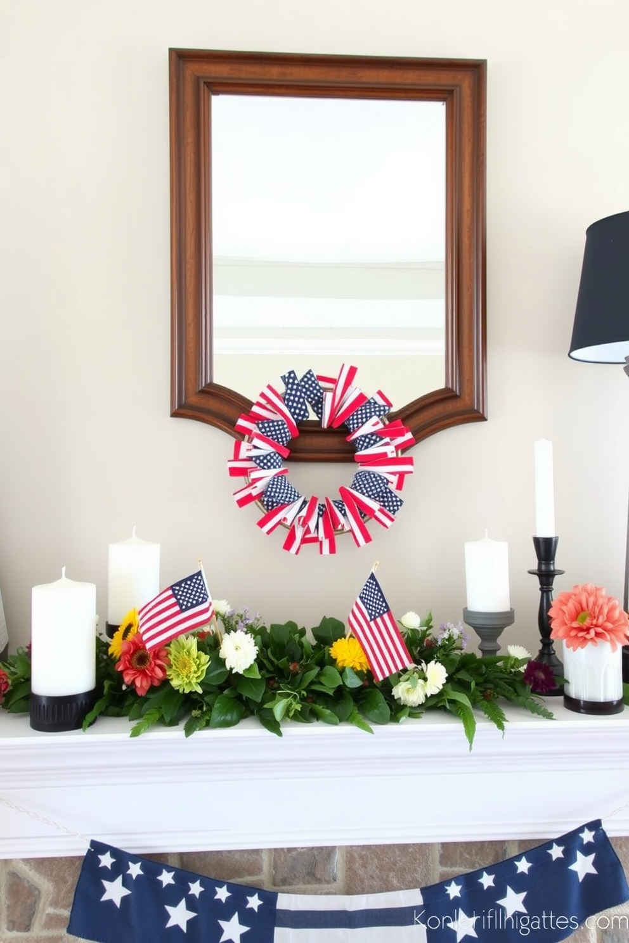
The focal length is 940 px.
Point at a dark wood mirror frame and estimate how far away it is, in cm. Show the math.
Location: (198, 222)
Edges: (297, 55), (351, 459)
Size in the image = sqrt((351 - 297)^2 + (459 - 55)^2) = 408 px
Actual size ≈ 67.4 cm
Distance = focal length * actual size / size in the image = 940 * 67.4 / 408 = 155.3 cm
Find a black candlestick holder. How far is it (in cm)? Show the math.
Location: (545, 604)
Edges: (543, 537), (553, 693)
Size in the image = sqrt((553 - 543)^2 + (693 - 537)^2) = 156 px
Actual size ≈ 23.8 cm
Distance = focal length * actual size / size in the image = 940 * 23.8 / 156 = 143.4 cm
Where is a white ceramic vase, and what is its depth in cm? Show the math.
Location: (593, 678)
Edges: (590, 642), (597, 713)
Size in the image = sqrt((597 - 590)^2 + (713 - 642)^2) = 71 px
Actual size ≈ 10.2 cm
Distance = focal length * actual size / size in the image = 940 * 10.2 / 71 = 135.0 cm
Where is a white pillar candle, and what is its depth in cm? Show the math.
Location: (63, 637)
Edges: (61, 695), (64, 567)
Size in the image = sqrt((64 - 61)^2 + (695 - 567)^2) = 128 px
Actual size ≈ 17.7 cm
Distance = focal length * actual size / size in the image = 940 * 17.7 / 128 = 130.0 cm
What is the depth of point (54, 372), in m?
1.53
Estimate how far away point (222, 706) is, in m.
1.31
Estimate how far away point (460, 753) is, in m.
1.35
